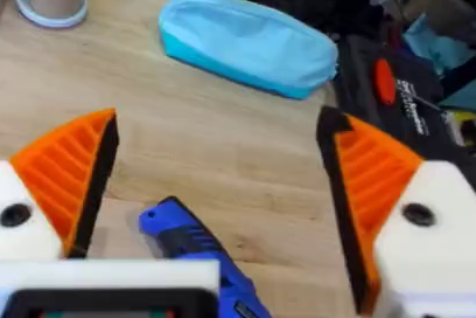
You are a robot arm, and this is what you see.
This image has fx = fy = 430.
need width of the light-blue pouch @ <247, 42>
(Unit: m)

0.101

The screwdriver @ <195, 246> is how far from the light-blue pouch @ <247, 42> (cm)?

25.6

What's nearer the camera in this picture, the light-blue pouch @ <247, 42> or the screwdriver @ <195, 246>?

screwdriver

